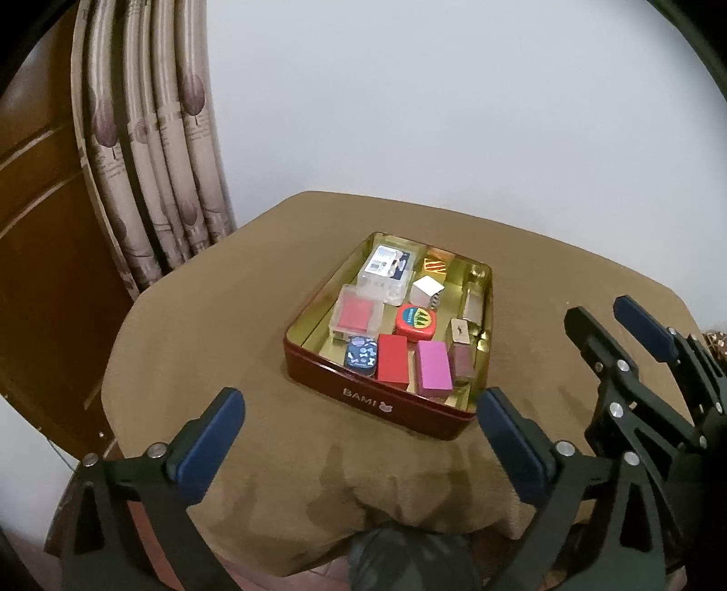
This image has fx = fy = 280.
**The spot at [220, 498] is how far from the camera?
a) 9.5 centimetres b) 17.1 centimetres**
b

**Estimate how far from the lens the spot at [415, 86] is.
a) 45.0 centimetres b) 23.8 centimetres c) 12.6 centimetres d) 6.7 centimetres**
a

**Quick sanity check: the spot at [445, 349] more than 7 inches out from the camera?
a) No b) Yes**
b

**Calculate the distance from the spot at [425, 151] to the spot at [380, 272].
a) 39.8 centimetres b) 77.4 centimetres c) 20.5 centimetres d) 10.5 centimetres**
a

